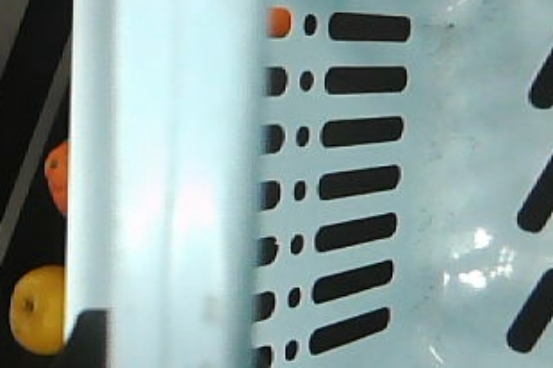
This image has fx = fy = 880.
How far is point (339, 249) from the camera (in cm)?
28.7
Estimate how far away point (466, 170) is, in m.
0.300
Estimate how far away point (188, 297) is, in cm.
8.1
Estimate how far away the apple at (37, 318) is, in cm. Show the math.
Actual size ≈ 7.5 cm
Opposite edges: (37, 268), (37, 352)
Size in pixels = 352 - 268 = 84 px
Distance = focal length · actual size / size in pixels = 880 · 7.5 / 84 = 78.6 cm
